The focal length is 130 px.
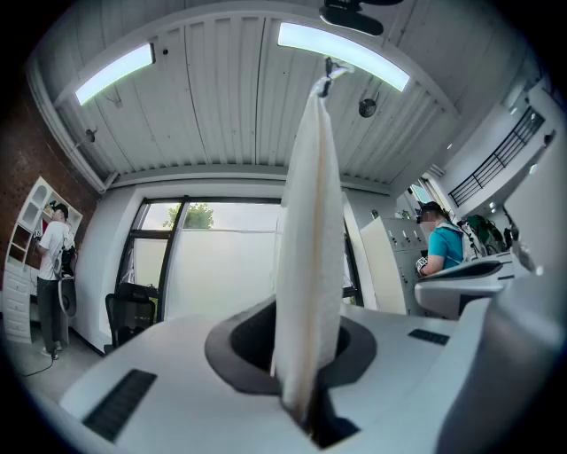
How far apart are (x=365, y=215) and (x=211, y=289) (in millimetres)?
2397

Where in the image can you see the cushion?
(306,266)

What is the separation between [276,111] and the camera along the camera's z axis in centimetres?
121.9

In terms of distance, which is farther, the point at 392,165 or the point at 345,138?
the point at 392,165

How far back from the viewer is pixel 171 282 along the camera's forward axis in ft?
4.510

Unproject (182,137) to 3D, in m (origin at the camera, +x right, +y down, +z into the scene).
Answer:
(-1.341, -1.168, 1.313)

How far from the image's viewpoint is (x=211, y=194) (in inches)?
77.14

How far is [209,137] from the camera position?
4.621ft

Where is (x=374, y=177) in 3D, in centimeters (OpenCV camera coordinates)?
(170.4, -91.3, 214.8)

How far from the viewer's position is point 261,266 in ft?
5.436

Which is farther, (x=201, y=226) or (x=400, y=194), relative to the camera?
(x=400, y=194)

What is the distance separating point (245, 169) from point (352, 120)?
61.78 inches

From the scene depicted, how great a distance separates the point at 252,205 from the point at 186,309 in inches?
68.47

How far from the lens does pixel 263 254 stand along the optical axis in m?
1.730

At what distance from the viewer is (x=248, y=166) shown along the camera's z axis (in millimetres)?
1841

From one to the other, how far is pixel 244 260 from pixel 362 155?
7.580ft

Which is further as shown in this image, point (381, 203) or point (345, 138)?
point (381, 203)

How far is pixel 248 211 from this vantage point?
6.609ft
